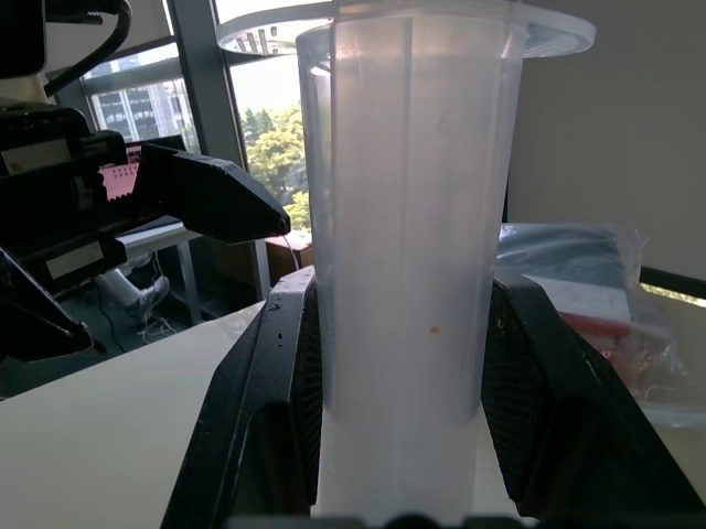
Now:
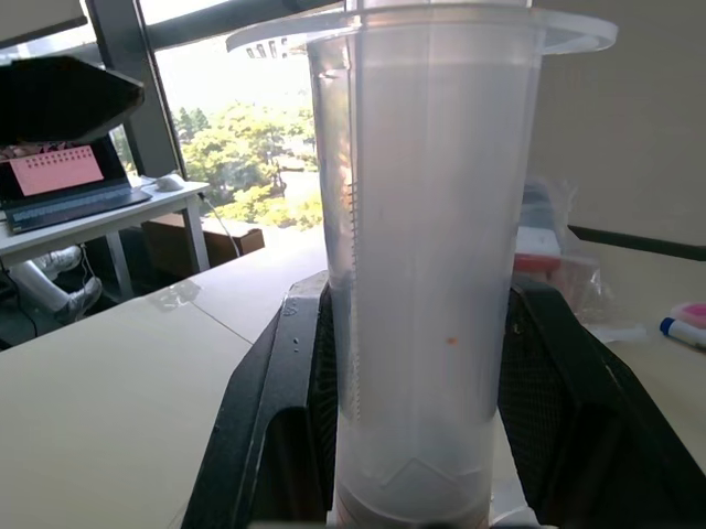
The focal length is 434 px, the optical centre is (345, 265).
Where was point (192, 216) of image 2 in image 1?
hidden
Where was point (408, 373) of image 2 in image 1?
moved
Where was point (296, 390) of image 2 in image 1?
on the gripper
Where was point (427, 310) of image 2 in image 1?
moved
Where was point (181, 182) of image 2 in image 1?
hidden
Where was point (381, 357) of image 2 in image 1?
moved
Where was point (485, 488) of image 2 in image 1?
on the gripper
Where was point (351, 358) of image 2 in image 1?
moved
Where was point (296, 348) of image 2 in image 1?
on the gripper
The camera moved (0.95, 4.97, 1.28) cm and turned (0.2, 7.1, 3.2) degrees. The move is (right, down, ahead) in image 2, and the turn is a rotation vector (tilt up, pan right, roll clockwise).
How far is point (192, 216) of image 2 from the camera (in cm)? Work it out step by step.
In image 1: hidden, so can't triangulate
Depth ≈ 114.7 cm
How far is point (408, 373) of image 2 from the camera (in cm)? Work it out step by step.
In image 1: it moved, so can't triangulate
Depth ≈ 7.5 cm
